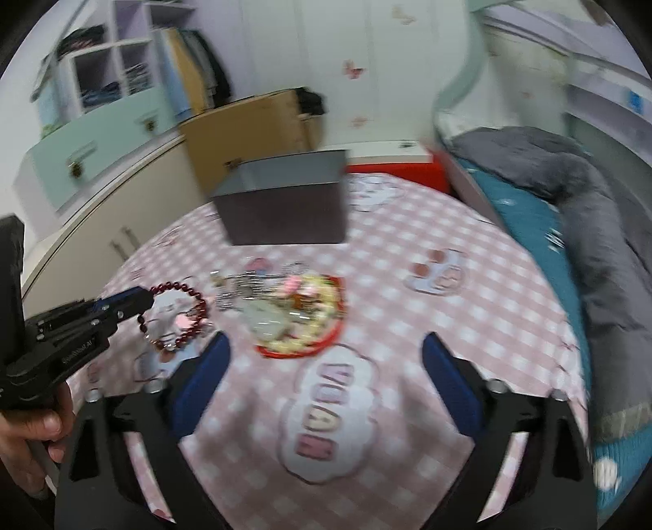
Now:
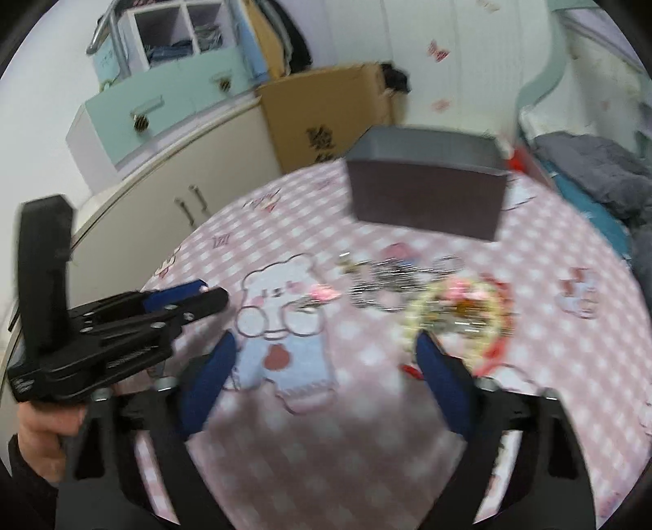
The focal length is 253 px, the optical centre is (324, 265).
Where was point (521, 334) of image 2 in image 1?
[357, 317]
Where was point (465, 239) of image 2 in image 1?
[315, 245]
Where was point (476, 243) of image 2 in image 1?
[325, 247]
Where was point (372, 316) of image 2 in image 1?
[229, 316]
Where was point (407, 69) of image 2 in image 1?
[323, 92]
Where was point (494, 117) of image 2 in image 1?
[411, 125]
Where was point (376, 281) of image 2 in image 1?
[234, 290]
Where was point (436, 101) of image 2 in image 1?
[354, 118]
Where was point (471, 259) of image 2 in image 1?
[316, 260]
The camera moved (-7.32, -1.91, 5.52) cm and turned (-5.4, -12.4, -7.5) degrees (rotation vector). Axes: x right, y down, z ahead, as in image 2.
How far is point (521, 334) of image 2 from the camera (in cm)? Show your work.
Same point in image 1: (357, 317)
Lens distortion: too large to triangulate
Depth: about 12.8 cm
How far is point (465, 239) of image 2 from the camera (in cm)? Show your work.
Same point in image 1: (315, 245)
Lens distortion: too large to triangulate
Depth: about 19.7 cm
